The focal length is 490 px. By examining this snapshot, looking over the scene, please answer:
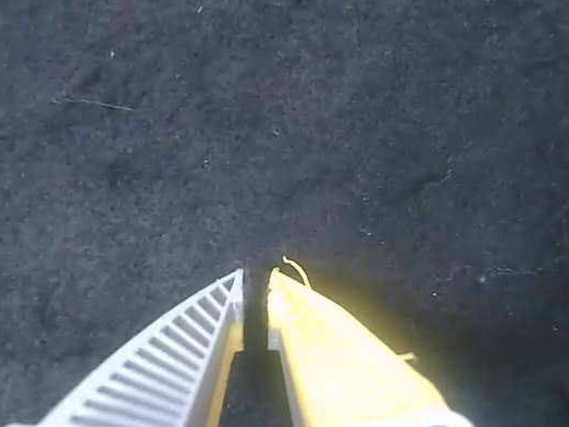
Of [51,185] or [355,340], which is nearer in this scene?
[355,340]

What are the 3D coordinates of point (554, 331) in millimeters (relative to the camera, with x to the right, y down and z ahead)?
(70, 30, 127)

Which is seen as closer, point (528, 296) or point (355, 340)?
point (355, 340)

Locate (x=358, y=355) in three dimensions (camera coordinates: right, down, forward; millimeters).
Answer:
(14, 27, 94)

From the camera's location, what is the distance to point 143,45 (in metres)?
0.138

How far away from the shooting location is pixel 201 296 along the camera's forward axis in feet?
0.378

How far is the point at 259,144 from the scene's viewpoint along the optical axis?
0.442ft

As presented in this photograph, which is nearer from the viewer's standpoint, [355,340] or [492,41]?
[355,340]

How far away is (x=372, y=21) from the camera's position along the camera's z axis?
0.434 ft

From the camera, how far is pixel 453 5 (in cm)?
13.1

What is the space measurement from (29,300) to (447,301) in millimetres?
113

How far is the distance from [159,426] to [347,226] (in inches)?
2.80

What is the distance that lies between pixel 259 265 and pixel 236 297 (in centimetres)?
1.9

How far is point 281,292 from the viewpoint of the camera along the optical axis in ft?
0.385

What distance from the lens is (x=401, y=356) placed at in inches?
5.16

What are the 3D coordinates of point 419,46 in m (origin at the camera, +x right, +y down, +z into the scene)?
(0.036, -0.045, 0.131)

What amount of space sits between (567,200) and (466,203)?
0.026 metres

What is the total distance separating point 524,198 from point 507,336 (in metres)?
0.036

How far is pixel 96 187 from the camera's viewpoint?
5.44 inches

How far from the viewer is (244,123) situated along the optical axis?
0.135m
